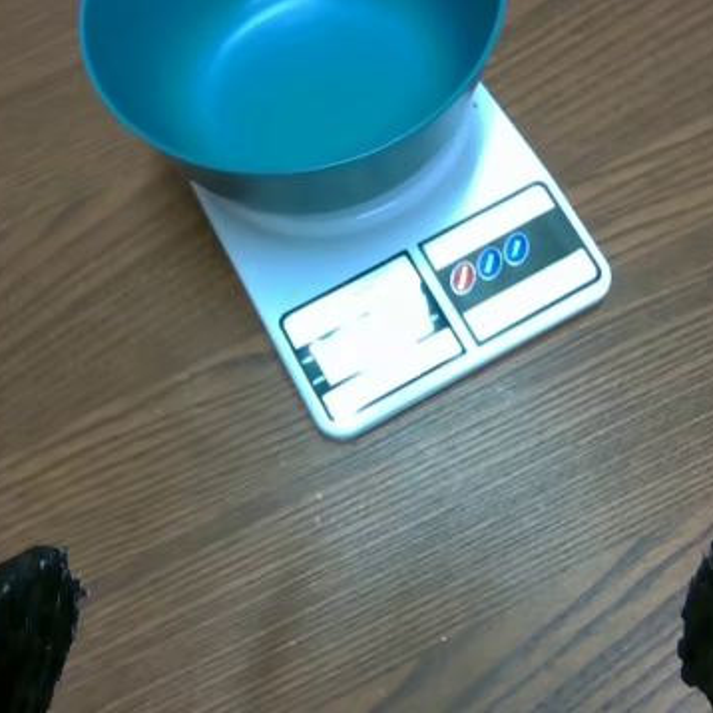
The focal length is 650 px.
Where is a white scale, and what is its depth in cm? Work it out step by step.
Position in the image: (409, 283)
Edges: (262, 317), (547, 170)
Size in pixels = √((547 - 262)² + (317 - 170)²) = 321 px
True size ≈ 15.1 cm
Depth = focal length × true size / size in pixels = 650 × 15.1 / 321 = 30.6 cm
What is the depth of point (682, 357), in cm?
29.8
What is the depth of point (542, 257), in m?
0.299
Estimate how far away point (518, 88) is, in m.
0.350
